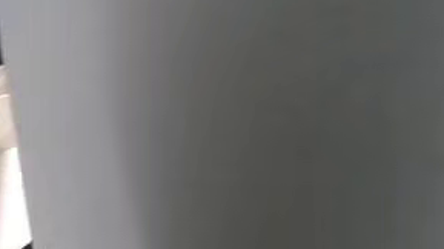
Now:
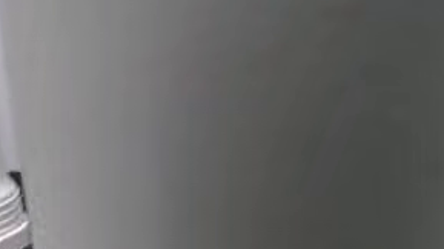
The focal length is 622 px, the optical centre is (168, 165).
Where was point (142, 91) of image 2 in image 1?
out of view
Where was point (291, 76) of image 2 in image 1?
out of view
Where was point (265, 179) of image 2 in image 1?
out of view
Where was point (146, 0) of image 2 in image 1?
out of view
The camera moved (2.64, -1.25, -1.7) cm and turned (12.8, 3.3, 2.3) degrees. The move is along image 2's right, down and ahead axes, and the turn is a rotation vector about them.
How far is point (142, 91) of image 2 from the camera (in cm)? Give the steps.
Same point in image 1: out of view, so can't triangulate
Estimated depth ≈ 4.9 cm
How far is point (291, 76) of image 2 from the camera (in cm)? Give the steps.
Same point in image 1: out of view, so can't triangulate
Estimated depth ≈ 4.6 cm
